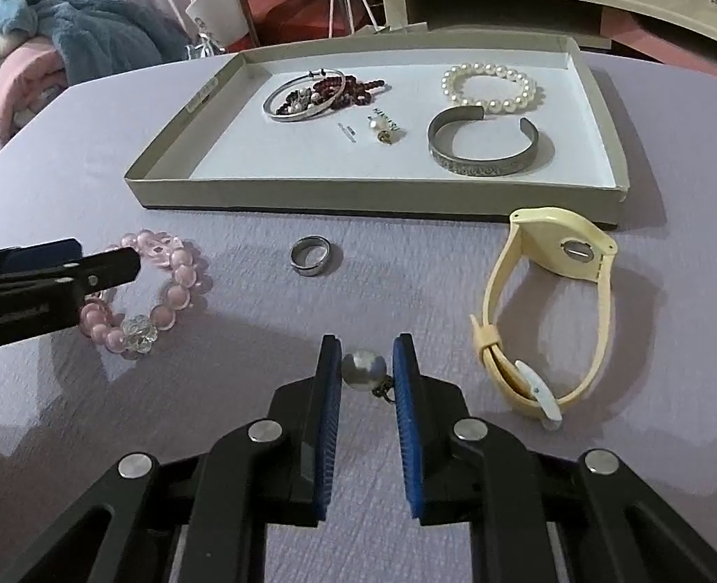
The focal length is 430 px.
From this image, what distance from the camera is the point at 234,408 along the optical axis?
0.568 ft

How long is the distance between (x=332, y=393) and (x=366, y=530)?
75 mm

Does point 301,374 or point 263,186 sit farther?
point 263,186

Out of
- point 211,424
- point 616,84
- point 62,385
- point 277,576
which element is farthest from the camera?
point 616,84

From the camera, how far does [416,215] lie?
0.219 meters

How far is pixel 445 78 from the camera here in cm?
28.4

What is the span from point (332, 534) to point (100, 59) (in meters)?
1.118

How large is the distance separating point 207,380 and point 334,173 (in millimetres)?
141

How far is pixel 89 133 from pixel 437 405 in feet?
1.574

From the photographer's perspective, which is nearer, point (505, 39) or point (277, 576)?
point (277, 576)

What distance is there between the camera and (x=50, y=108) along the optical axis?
51.1 centimetres

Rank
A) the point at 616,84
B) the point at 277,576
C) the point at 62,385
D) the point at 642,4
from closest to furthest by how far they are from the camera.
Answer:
the point at 277,576 → the point at 62,385 → the point at 616,84 → the point at 642,4

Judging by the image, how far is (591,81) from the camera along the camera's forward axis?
0.749ft

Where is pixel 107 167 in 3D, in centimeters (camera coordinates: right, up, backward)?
(-22.7, 10.5, -32.4)

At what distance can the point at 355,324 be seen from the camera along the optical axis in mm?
188

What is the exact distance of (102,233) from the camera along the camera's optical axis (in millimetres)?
266

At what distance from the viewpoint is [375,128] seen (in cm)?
26.8

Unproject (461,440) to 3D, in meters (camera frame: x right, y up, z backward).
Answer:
(0.019, -0.029, -0.077)

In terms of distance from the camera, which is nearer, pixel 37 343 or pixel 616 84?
pixel 37 343

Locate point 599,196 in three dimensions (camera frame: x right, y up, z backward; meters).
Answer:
(0.111, 0.041, -0.171)

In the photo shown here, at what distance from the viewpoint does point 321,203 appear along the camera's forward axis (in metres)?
0.221

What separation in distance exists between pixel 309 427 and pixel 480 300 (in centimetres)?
12.1

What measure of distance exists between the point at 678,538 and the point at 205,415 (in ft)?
0.569
